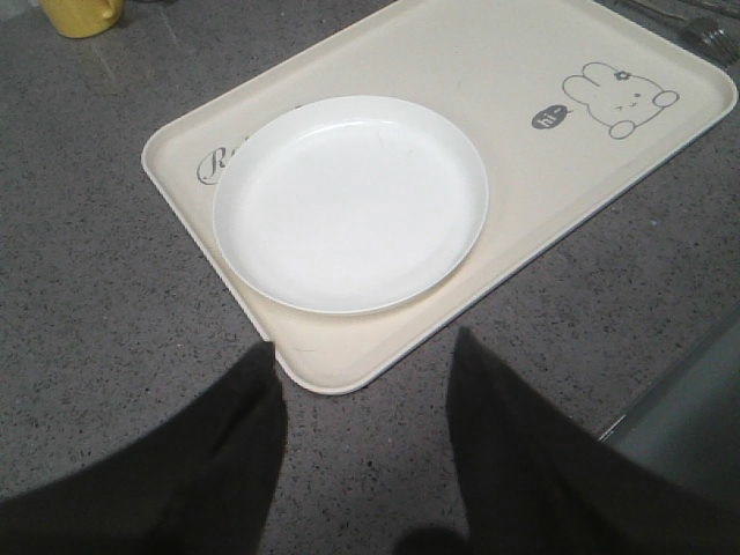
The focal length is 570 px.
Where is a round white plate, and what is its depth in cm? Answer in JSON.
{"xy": [350, 202], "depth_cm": 39.2}
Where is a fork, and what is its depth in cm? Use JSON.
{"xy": [702, 34], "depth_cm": 45.4}
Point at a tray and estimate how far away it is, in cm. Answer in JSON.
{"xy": [571, 98], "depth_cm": 42.8}
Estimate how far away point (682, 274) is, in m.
0.341
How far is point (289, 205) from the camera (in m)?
0.397
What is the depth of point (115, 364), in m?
0.346
